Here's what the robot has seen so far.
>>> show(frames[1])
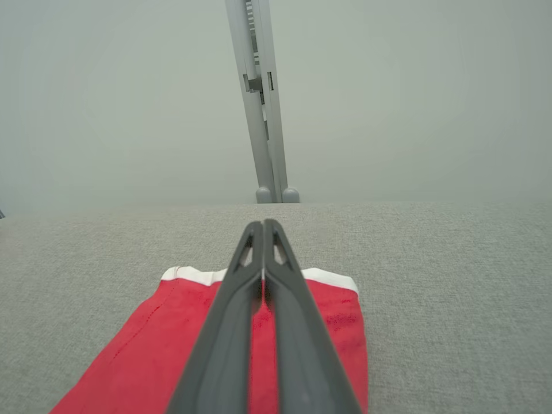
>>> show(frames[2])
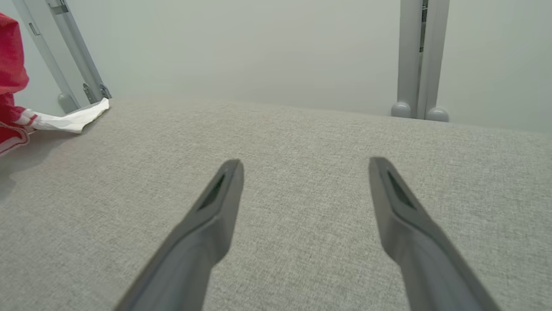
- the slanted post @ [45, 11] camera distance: 93.7 cm
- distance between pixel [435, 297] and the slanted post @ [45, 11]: 121.8 cm
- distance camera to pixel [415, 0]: 50.6 cm
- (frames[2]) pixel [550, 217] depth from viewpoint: 18.1 cm
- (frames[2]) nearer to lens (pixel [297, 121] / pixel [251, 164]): pixel [251, 164]
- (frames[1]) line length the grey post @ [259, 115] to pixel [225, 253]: 41.1 cm
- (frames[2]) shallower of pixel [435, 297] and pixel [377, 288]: pixel [435, 297]
